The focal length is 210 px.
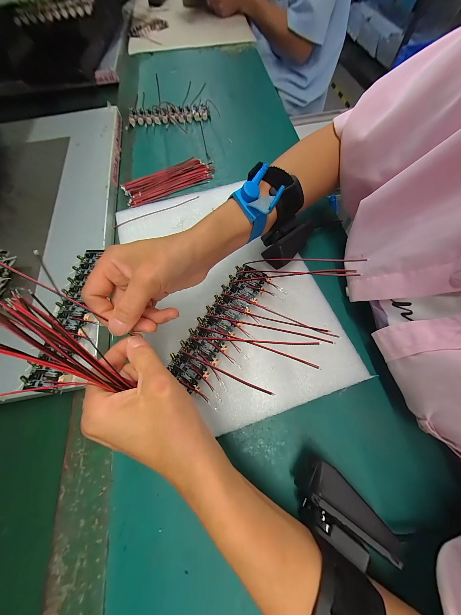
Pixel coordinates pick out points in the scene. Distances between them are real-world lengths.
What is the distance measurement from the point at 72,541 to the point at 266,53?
131.2 cm

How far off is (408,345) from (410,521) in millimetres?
141

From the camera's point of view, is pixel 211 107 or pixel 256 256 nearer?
pixel 256 256

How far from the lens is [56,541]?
16.9cm

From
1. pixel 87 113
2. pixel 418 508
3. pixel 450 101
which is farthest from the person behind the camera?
pixel 87 113

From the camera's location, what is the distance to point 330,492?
14.3 cm

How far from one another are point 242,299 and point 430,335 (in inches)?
6.42

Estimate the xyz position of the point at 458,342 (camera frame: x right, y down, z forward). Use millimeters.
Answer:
(163, 25, 148)

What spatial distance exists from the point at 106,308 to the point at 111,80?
0.667 m

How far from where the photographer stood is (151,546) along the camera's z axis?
0.541 ft

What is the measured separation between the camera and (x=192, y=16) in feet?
2.185

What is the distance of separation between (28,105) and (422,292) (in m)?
0.860

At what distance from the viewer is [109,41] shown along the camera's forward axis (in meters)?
0.541

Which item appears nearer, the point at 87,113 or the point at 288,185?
the point at 288,185

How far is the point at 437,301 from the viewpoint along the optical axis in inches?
6.56

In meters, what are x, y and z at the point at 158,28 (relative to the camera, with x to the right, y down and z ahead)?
(-0.219, -0.851, 0.628)

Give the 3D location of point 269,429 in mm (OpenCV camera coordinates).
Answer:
(37, 117, 196)

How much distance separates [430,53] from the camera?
16.0 cm

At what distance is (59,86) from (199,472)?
81.6cm

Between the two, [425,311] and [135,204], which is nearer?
[425,311]

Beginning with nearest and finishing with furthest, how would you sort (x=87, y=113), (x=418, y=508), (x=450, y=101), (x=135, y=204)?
1. (x=450, y=101)
2. (x=418, y=508)
3. (x=135, y=204)
4. (x=87, y=113)

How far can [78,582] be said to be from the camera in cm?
16.0

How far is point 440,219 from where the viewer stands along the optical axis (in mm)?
155
